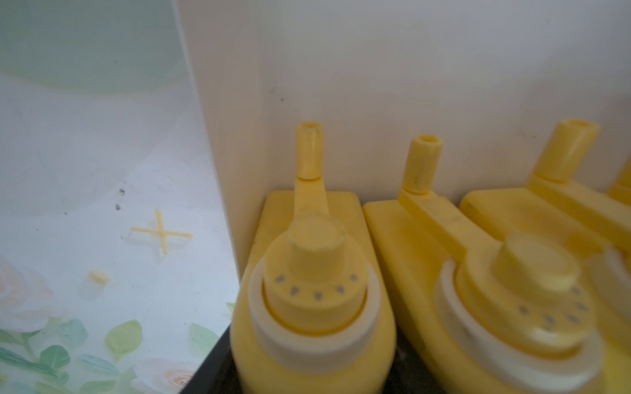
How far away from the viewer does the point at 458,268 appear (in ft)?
0.225

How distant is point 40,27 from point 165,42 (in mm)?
46

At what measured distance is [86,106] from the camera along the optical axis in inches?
3.97

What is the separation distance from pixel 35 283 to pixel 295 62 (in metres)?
0.217

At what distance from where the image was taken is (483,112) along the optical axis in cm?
10.3

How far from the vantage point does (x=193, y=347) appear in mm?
197

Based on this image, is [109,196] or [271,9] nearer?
[271,9]

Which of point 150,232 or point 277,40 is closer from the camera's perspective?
point 277,40

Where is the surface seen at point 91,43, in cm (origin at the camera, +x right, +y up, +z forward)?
(-8.7, 5.6, 8.9)

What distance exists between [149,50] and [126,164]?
0.176 feet

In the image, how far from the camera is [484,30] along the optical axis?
3.46 inches

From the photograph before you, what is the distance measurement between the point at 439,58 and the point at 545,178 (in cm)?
5.9

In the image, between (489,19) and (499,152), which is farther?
(499,152)

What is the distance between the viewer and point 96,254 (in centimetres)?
14.5

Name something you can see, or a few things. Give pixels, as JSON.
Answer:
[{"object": "end yellow sharpener", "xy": [311, 313]}]

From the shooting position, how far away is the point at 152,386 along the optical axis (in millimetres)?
232

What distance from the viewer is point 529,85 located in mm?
98

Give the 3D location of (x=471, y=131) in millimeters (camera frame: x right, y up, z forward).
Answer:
(71, 28, 107)
